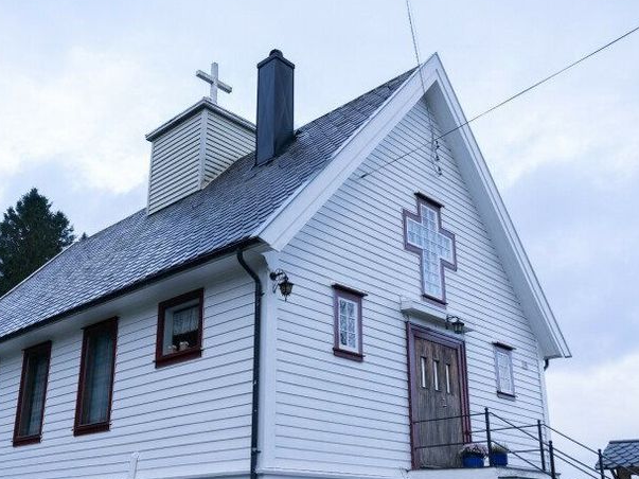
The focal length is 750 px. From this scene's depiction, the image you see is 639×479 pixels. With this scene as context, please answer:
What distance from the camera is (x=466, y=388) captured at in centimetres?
1302

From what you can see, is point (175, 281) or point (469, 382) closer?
point (175, 281)

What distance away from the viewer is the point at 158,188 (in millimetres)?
18134

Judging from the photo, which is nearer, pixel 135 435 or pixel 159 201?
pixel 135 435

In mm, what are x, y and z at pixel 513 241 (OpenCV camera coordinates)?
(3922, 36, 15164)

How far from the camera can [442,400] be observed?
1241cm

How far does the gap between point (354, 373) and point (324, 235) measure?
2067mm

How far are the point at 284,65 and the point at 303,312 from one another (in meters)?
6.49

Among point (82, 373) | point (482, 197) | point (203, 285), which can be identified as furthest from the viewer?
point (482, 197)

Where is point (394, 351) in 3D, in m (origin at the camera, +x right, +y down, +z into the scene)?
(1.19, 1.76, 11.72)

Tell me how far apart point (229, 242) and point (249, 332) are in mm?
1213

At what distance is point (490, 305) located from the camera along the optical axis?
48.1 feet

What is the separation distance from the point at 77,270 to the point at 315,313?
8527 millimetres

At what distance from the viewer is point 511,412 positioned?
14393 millimetres

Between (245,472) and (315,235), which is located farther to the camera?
(315,235)

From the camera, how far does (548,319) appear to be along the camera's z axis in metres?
15.7

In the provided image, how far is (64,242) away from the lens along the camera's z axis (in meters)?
48.1

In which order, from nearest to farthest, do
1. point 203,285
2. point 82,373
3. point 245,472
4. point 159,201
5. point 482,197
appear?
point 245,472, point 203,285, point 82,373, point 482,197, point 159,201

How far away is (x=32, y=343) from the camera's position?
1438cm

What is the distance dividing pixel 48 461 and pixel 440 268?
768 centimetres

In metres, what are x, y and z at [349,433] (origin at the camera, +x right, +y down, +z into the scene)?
(0.42, 2.72, 10.35)

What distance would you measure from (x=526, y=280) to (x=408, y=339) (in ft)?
14.7

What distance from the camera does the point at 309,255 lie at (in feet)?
35.1
